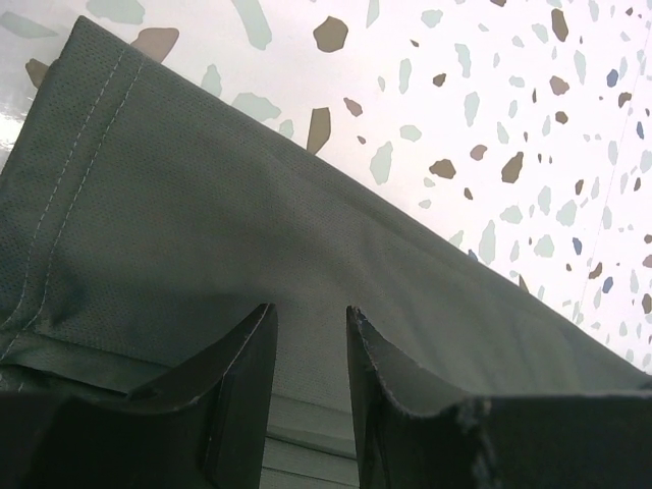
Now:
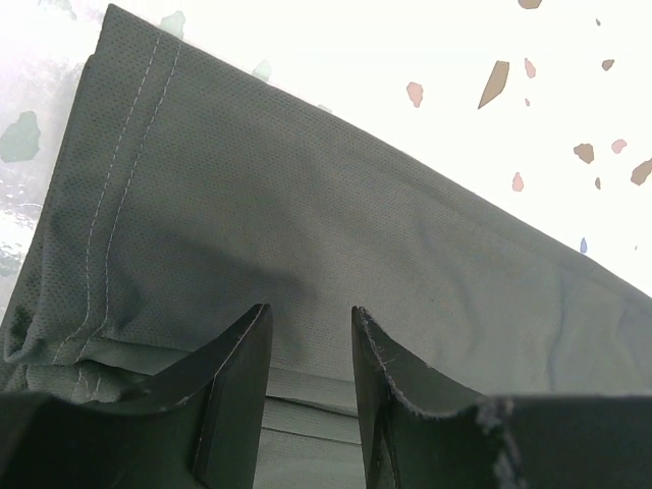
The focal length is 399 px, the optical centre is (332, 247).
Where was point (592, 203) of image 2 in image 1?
[467, 214]
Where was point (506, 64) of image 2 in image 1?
[325, 110]
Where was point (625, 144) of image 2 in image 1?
[484, 148]
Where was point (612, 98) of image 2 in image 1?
[456, 110]
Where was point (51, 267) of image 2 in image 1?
out of view
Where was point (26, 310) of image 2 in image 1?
out of view
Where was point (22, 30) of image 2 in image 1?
out of view
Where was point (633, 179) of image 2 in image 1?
[504, 179]
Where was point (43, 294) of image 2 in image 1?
out of view
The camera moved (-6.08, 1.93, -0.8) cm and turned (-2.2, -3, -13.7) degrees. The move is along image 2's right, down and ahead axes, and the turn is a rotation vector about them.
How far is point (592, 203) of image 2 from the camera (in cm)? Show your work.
Match in image 1: (467, 214)
Lens distortion: small
Corrected for the turn = (467, 214) rotated by (2.2, 3, 13.7) degrees = (497, 234)
Shift in x = 497 - 592 = -95 px
Pixels from centre = 497 - 332 = 165 px
Depth = (focal length * move right - pixels from centre * move ahead) / shift = (399 * (-6.08) - 165 * (-0.8)) / (-95) = (-2425.92 - (-132)) / (-95) = -2293.92 / (-95) = 24.1 cm
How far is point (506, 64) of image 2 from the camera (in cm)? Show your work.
Match in image 1: (325, 110)
Lens distortion: small
Corrected for the turn = (325, 110) rotated by (2.2, 3, 13.7) degrees = (381, 97)
Shift in x = 381 - 506 = -125 px
Pixels from centre = 381 - 332 = 49 px
Depth = (focal length * move right - pixels from centre * move ahead) / shift = (399 * (-6.08) - 49 * (-0.8)) / (-125) = (-2425.92 - (-39.2)) / (-125) = -2386.72 / (-125) = 19.1 cm
